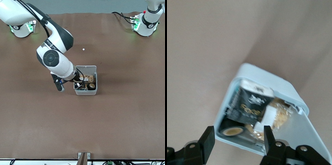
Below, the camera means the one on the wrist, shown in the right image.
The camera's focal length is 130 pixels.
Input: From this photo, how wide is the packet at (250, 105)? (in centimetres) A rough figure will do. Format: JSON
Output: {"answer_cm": 6}
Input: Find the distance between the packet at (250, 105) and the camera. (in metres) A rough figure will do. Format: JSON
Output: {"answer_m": 0.21}
